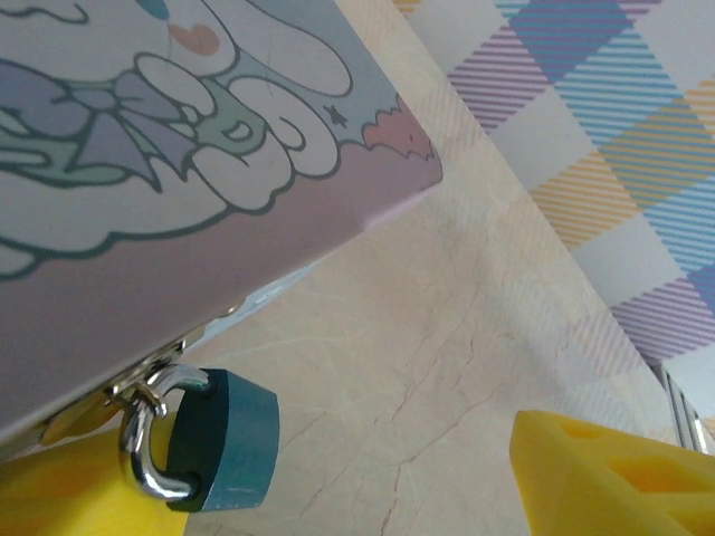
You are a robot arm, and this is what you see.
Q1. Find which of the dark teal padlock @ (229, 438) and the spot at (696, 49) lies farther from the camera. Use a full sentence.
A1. From the camera's viewpoint, the farther of the dark teal padlock @ (229, 438) and the spot at (696, 49) is the spot at (696, 49).

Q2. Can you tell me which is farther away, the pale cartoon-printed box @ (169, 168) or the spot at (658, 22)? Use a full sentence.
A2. In this photo, of the pale cartoon-printed box @ (169, 168) and the spot at (658, 22), the more distant one is the spot at (658, 22).

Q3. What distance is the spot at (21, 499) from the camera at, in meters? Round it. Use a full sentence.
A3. In this image, the depth of the spot at (21, 499) is roughly 0.06 metres.

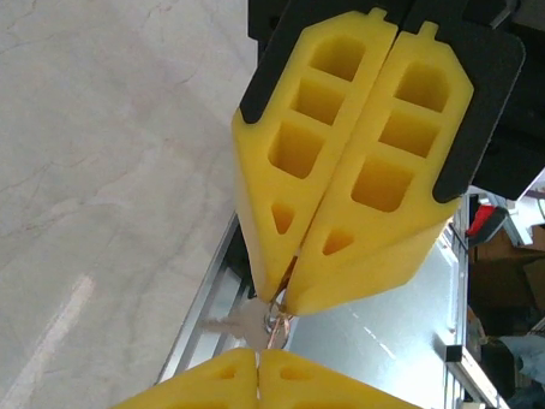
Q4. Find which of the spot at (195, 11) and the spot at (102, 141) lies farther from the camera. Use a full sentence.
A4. From the camera's viewpoint, the farther of the spot at (195, 11) and the spot at (102, 141) is the spot at (195, 11).

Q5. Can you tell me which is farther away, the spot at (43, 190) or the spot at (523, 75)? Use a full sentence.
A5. In this photo, of the spot at (43, 190) and the spot at (523, 75), the more distant one is the spot at (43, 190).

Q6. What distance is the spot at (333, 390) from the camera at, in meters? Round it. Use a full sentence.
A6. In this image, the depth of the spot at (333, 390) is roughly 0.07 metres.

